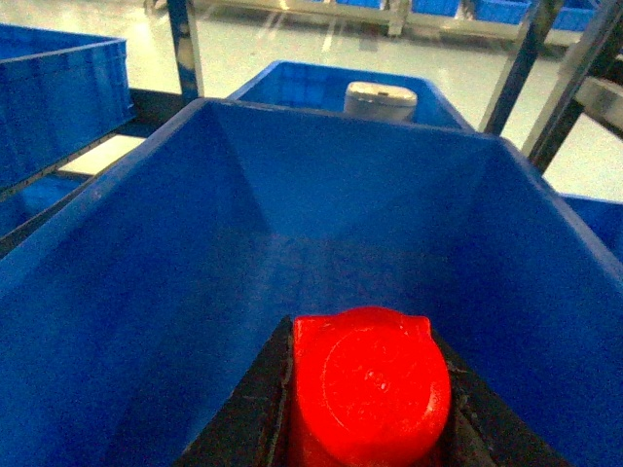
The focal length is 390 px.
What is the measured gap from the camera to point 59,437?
0.226 meters

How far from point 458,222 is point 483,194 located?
2.33 inches

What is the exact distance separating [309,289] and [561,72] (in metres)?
0.675

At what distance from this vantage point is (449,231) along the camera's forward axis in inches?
20.18

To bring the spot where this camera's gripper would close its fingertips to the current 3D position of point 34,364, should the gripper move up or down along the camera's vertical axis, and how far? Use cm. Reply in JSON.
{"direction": "down", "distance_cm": 4.0}

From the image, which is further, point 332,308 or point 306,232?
point 306,232

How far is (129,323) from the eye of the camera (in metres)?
0.299

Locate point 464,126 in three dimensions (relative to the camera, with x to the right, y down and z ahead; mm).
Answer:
(205, -159, 539)

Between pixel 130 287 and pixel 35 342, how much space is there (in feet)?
0.318

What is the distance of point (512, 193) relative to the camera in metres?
0.389

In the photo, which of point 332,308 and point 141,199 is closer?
point 141,199

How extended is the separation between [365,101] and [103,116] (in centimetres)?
52.8

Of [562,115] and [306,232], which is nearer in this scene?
[306,232]

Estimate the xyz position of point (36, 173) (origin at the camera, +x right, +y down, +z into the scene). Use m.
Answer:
(-0.458, -0.111, 0.632)

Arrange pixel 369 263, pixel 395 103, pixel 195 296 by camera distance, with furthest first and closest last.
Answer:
1. pixel 395 103
2. pixel 369 263
3. pixel 195 296

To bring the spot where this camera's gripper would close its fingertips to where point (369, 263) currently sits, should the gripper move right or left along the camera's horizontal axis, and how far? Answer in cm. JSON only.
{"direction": "right", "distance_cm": 5.8}

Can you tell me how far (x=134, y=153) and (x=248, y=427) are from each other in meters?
0.302

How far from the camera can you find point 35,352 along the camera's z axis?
0.199 metres

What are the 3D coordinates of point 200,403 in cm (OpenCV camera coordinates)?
(-9.9, 13.7, 32.8)

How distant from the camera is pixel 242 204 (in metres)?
0.506

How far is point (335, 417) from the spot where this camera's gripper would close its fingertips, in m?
0.036

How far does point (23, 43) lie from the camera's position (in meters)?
0.847

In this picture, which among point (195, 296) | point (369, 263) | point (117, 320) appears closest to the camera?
point (117, 320)

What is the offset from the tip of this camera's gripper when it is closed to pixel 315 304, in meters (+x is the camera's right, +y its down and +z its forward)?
(-0.011, 0.048, 0.339)

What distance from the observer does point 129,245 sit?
0.935 ft

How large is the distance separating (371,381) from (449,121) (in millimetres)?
599

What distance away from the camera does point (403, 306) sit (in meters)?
0.448
